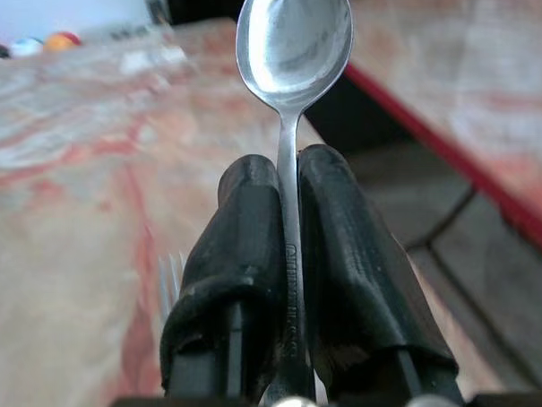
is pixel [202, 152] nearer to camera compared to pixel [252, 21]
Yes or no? no
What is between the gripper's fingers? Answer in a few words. A metal spoon's handle
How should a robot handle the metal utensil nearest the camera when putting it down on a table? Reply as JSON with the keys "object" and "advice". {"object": "spoon", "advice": "Keep a firm grip on the handle, lower it until it rests flat on the table, then open the fingers slowly so it doesn't drop or clatter."}
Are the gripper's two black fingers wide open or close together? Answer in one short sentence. The two black fingers are close together.
